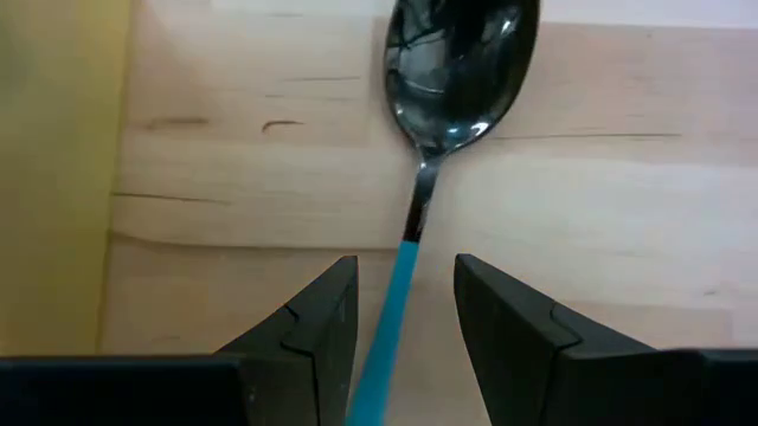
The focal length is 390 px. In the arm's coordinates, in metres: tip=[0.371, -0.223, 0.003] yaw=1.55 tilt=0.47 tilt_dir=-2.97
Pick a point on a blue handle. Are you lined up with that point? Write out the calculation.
Blue handle: at (391, 309)
Spot straight below the gripper: (414, 273)
Error right in the picture: about -0.007 m
Error up in the picture: about -0.010 m
Picture right, in the arm's axes = (cos(yaw), sin(yaw)) = (cos(1.55), sin(1.55)) = (0.021, 1.000)
Picture up, in the arm's axes = (-sin(yaw), cos(yaw)) = (-1.000, 0.021)
Move = error right * picture right + error up * picture up = -0.007 * (0.021, 1.000) + (-0.010) * (-1.000, 0.021) = (0.010, -0.007) m
Target = tip + move = (0.371, -0.223) + (0.010, -0.007) = (0.381, -0.230) m
Length of the move = sqrt(0.010^2 + (-0.007)^2) = 0.012 m
Lined up (within 0.02 m)? 0.012 < 0.02, so yes
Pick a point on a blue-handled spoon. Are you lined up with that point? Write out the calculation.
Blue-handled spoon: at (456, 59)
Spot straight below the gripper: (414, 273)
Error right in the picture: about 0.012 m
Error up in the picture: about 0.060 m
Picture right, in the arm's axes = (cos(yaw), sin(yaw)) = (cos(1.55), sin(1.55)) = (0.021, 1.000)
Picture up, in the arm's axes = (-sin(yaw), cos(yaw)) = (-1.000, 0.021)
Move = error right * picture right + error up * picture up = 0.012 * (0.021, 1.000) + 0.060 * (-1.000, 0.021) = (-0.060, 0.013) m
Target = tip + move = (0.371, -0.223) + (-0.060, 0.013) = (0.311, -0.210) m
Length of the move = sqrt((-0.060)^2 + 0.013^2) = 0.061 m
Lined up (within 0.02 m)? 0.061 >= 0.02, so no
